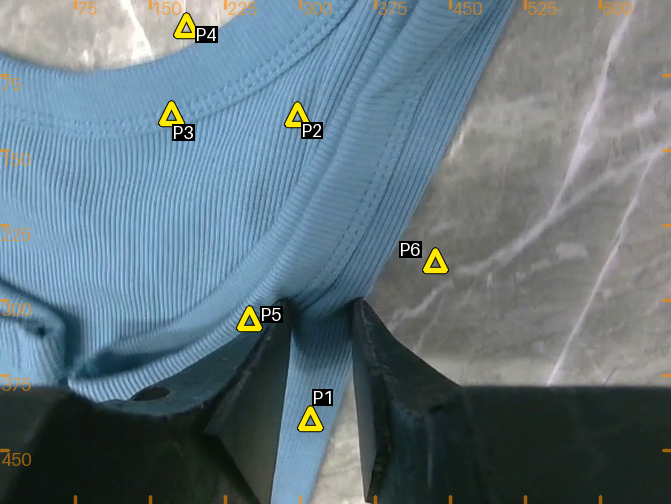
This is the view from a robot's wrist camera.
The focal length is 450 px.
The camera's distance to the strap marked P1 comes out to 0.165 metres.
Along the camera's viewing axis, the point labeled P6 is 0.142 metres out.
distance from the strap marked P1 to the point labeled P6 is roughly 0.075 metres
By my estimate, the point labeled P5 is 0.150 metres from the camera.
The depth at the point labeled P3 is 0.133 metres.
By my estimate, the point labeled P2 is 0.128 metres from the camera.
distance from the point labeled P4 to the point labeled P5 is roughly 0.090 metres
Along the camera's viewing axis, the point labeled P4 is 0.126 metres out.
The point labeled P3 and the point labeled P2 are 0.038 metres apart.
